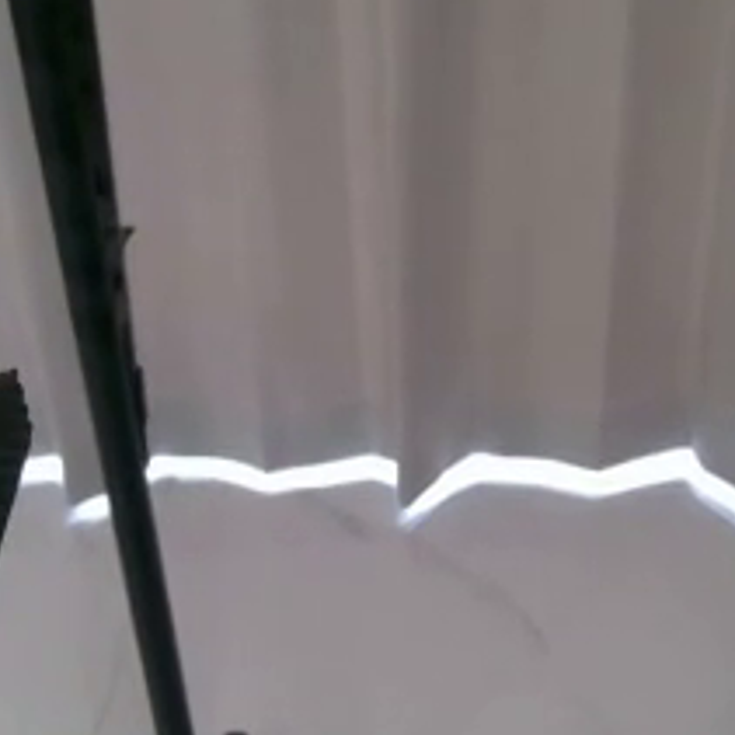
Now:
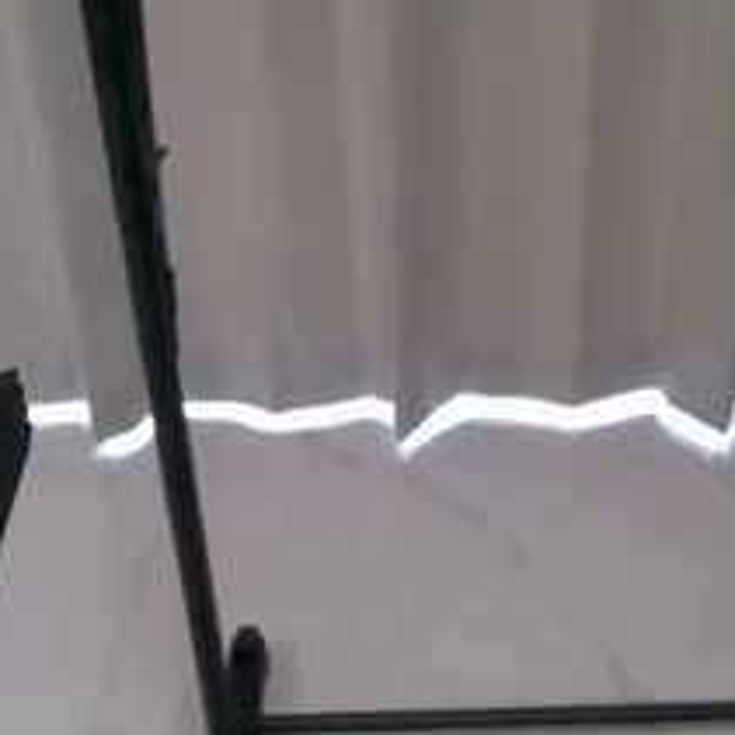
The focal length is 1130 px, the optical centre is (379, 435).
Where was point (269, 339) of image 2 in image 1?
[261, 389]
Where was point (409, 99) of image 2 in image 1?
[419, 131]
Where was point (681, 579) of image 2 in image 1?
[722, 676]
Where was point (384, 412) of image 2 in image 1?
[388, 473]
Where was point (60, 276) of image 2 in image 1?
[31, 323]
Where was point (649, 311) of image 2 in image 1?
[682, 363]
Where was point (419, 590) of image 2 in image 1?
[429, 687]
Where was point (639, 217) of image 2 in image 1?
[673, 262]
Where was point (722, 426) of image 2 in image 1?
out of view
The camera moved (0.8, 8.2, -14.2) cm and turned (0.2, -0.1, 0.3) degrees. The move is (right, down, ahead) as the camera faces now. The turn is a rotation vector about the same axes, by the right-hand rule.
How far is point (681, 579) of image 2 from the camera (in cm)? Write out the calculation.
Match in image 1: (722, 676)
Lens distortion: small
Corrected for the turn = (722, 676) rotated by (-0.2, 0.1, -0.3) degrees = (726, 678)
Parallax in y = 678 - 579 = 99 px
Pixels from centre = 678 - 435 = 243 px
Depth = (focal length * move down - pixels from centre * move ahead) / parallax = (1130 * 8.2 - 243 * (-14.2)) / 99 = (9266 - (-3450.6)) / 99 = 12716.6 / 99 = 128.5 cm
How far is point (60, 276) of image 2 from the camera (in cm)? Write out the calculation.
Match in image 1: (31, 323)
Lens distortion: small
Corrected for the turn = (31, 323) rotated by (-0.2, 0.1, -0.3) degrees = (33, 329)
Parallax in y = 329 - 276 = 53 px
Pixels from centre = 329 - 435 = -106 px
Depth = (focal length * move down - pixels from centre * move ahead) / parallax = (1130 * 8.2 - (-106) * (-14.2)) / 53 = (9266 - 1505.2) / 53 = 7760.8 / 53 = 146.4 cm
